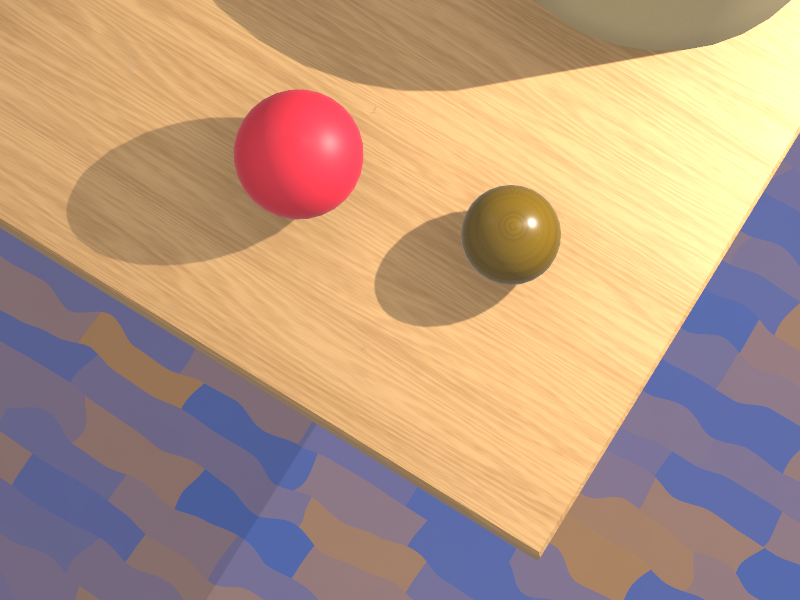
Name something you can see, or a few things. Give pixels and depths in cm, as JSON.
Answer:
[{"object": "ball", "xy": [298, 154], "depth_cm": 137.4}]

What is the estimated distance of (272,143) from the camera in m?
1.38

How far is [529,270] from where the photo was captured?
1.40 m

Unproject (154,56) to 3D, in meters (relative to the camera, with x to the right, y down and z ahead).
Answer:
(-0.129, -0.128, 1.449)

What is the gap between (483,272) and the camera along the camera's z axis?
140.2 centimetres

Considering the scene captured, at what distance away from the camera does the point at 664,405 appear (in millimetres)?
2220

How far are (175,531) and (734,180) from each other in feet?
2.86

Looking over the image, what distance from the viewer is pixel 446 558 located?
2199 millimetres

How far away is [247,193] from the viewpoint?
55.29 inches

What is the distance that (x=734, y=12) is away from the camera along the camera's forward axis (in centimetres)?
138.3

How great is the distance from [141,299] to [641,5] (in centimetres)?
30.1

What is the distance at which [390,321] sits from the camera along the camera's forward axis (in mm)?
1429

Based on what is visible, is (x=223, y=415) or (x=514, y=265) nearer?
(x=514, y=265)

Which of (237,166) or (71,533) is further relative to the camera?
(71,533)

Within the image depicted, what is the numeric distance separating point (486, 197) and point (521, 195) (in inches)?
0.71

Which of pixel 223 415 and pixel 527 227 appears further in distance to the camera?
pixel 223 415

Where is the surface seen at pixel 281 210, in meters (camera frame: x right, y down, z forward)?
(-0.060, -0.045, 1.394)

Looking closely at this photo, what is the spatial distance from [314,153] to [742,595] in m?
0.93
